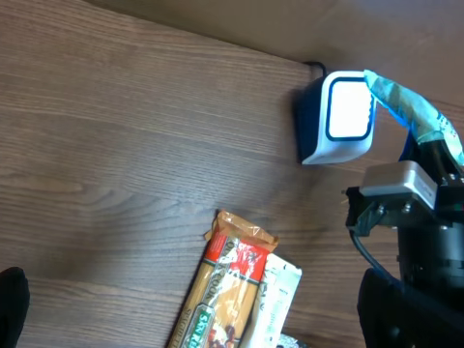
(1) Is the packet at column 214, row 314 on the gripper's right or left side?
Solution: right
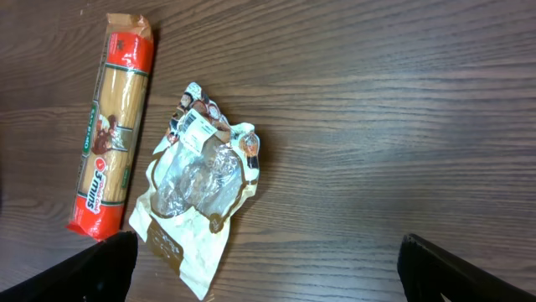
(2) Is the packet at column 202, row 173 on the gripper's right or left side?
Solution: left
